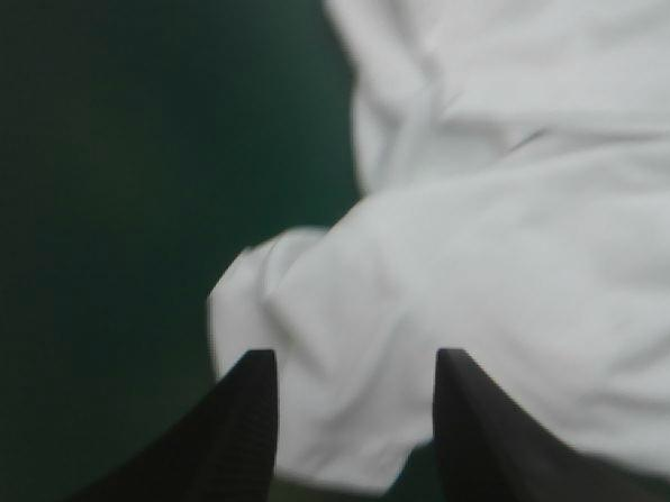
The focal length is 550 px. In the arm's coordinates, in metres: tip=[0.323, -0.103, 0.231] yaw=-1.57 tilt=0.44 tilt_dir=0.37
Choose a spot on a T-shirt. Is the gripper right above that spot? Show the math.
T-shirt: at (483, 258)
Where the gripper would land: (411, 321)
Offset right in the picture ≈ 0.035 m
Offset up in the picture ≈ 0.029 m
Picture right, in the arm's axes = (cos(yaw), sin(yaw)) = (cos(-1.57), sin(-1.57)) = (0.001, -1.000)
Picture up, in the arm's axes = (-sin(yaw), cos(yaw)) = (1.000, 0.001)
Move = offset right × picture right + offset up × picture up = 0.035 × (0.001, -1.000) + 0.029 × (1.000, 0.001) = (0.029, -0.035) m
Target = tip + move = (0.323, -0.103) + (0.029, -0.035) = (0.352, -0.138) m
Length of the move = √(0.029² + (-0.035)²) = 0.045 m
Lined up (within 0.02 m)? 0.045 ≥ 0.02, so no
